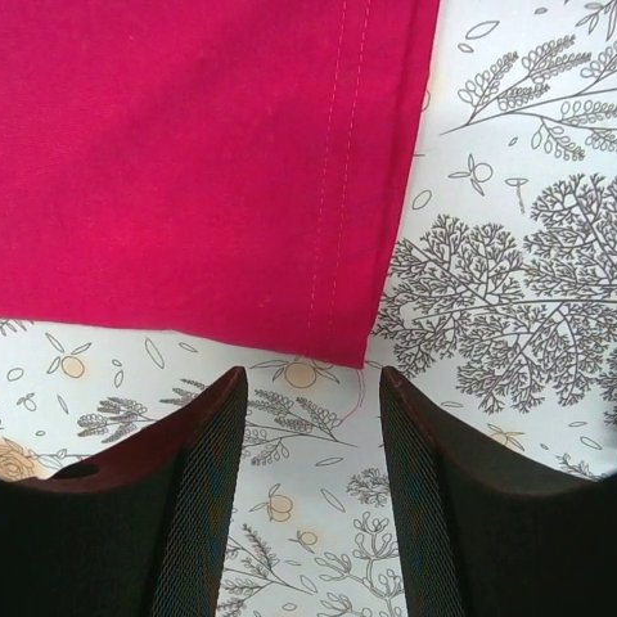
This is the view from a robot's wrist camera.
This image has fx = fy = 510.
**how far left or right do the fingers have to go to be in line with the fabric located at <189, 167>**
left: 0.040 meters

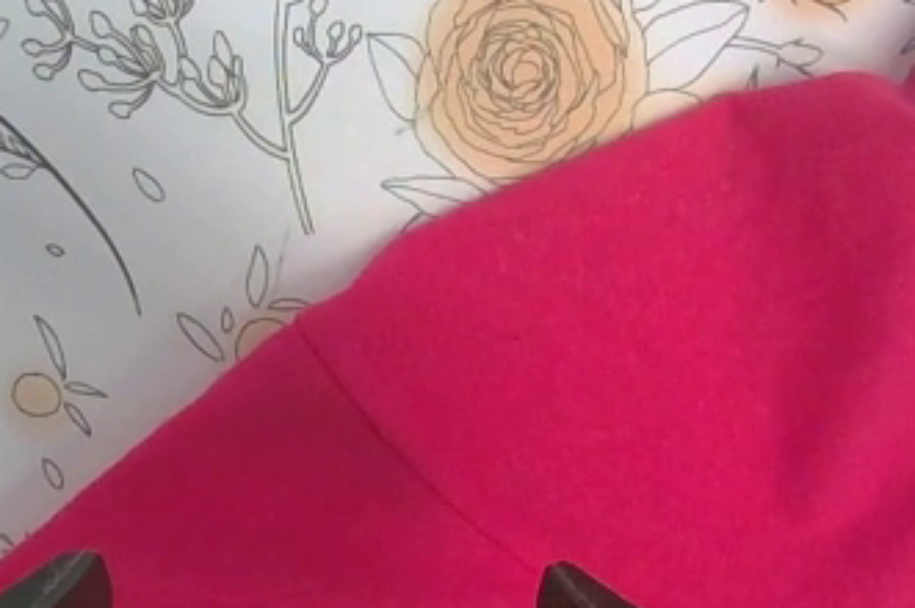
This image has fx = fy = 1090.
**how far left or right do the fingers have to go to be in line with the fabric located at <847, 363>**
right: 0.097 meters

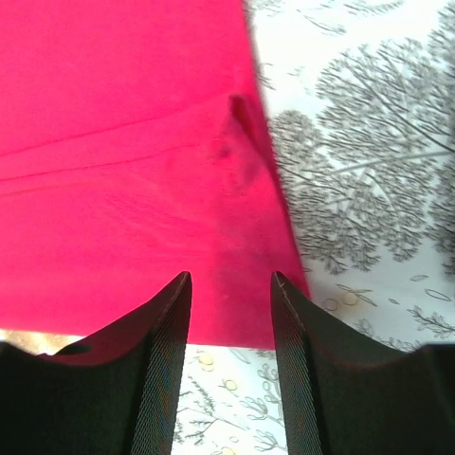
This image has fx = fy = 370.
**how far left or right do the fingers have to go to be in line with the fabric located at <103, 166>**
left: 0.063 meters

